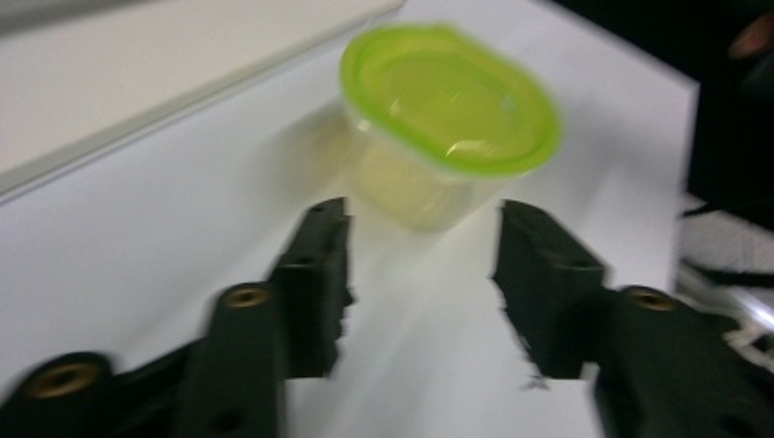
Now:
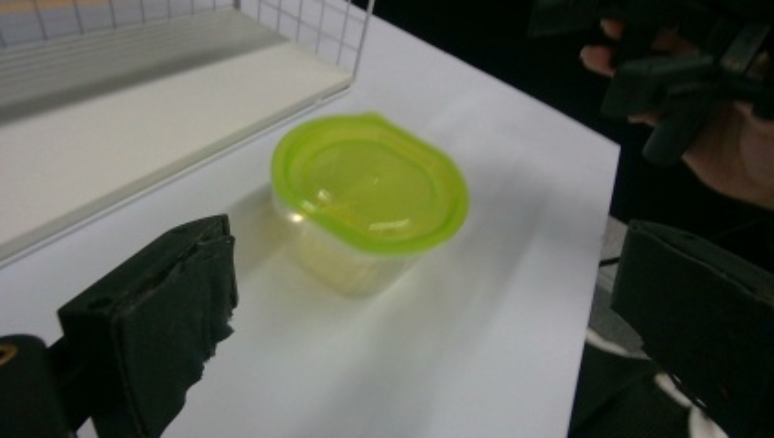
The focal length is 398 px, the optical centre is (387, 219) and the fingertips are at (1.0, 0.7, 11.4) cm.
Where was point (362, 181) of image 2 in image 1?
[438, 98]
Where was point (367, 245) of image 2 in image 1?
[454, 164]
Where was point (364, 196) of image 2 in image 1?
[442, 113]
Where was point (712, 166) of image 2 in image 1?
out of view
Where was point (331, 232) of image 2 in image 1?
[413, 147]
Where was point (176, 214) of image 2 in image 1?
[221, 140]
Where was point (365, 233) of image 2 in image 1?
[450, 151]
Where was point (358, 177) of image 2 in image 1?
[434, 94]
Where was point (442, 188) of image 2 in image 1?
[526, 111]
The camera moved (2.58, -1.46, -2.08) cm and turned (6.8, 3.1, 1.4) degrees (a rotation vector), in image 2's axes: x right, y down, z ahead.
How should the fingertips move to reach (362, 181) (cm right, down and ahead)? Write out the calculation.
Same point in image 1: (438, 98)
Lens distortion: small
Without the rotation = (438, 98) rotated by (-6.8, -3.1, -1.4) degrees = (413, 148)
Parallax in x = 413 - 362 = 51 px
Pixels from centre = 413 - 387 = 26 px
Depth = (focal length · move right - pixels from centre · move ahead) / parallax = (398 · 2.58 - 26 · (-2.08)) / 51 = (1026.84 - (-54.08)) / 51 = 1080.92 / 51 = 21.2 cm
Right of the camera = (x - centre x) · depth / focal length = (362 - 387) · 21.2 / 398 = -1.3 cm
Down from the camera = (y - centre y) · depth / focal length = (181 - 219) · 21.2 / 398 = -2.0 cm
From the fingertips = (right, down, depth) - fingertips = (-1.3, -2.0, 21.2) - (1.0, 0.7, 11.4) = (-2.3, -2.7, 9.8) cm
Between the fingers? no
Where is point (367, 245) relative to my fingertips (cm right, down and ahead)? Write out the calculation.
Same point in image 1: (454, 164)
Lens distortion: small
Without the rotation = (454, 164) rotated by (-6.8, -3.1, -1.4) degrees = (431, 210)
Parallax in x = 431 - 367 = 64 px
Pixels from centre = 431 - 387 = 44 px
Depth = (focal length · move right - pixels from centre · move ahead) / parallax = (398 · 2.58 - 44 · (-2.08)) / 64 = (1026.84 - (-91.52)) / 64 = 1118.36 / 64 = 17.5 cm
Right of the camera = (x - centre x) · depth / focal length = (367 - 387) · 17.5 / 398 = -0.9 cm
Down from the camera = (y - centre y) · depth / focal length = (245 - 219) · 17.5 / 398 = 1.1 cm
From the fingertips = (right, down, depth) - fingertips = (-0.9, 1.1, 17.5) - (1.0, 0.7, 11.4) = (-1.9, 0.4, 6.1) cm
Between the fingers? no
